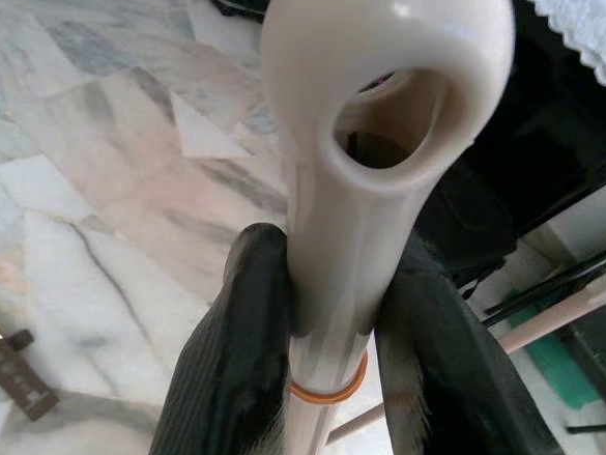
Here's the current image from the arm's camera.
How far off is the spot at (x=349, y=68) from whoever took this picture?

9 cm

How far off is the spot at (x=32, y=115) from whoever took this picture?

101 cm

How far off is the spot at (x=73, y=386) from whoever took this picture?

75 cm

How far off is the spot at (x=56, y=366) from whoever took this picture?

76 cm

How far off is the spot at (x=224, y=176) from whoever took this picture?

120 cm

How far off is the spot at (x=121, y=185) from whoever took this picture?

102 cm

